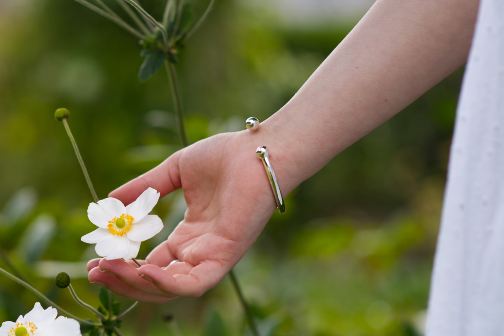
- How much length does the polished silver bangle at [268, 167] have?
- Around 68 millimeters, longest side.
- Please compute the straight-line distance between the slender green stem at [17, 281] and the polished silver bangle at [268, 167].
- Just about 182 millimeters.
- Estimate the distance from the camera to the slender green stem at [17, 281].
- Approximately 396 millimeters.
